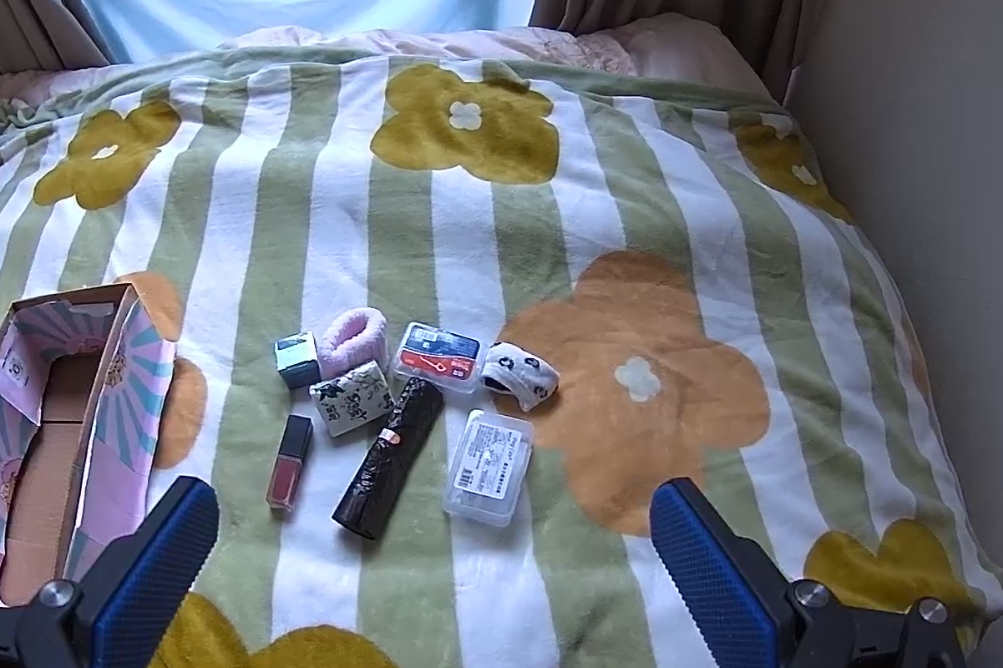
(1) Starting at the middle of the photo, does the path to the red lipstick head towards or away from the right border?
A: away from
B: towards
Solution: A
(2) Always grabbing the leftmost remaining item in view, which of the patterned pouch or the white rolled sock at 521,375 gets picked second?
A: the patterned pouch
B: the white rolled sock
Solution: B
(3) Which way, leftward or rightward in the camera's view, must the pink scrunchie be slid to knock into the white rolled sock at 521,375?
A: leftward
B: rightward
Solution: B
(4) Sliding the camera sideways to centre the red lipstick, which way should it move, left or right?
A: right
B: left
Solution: B
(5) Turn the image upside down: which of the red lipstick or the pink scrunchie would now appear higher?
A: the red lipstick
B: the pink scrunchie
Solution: A
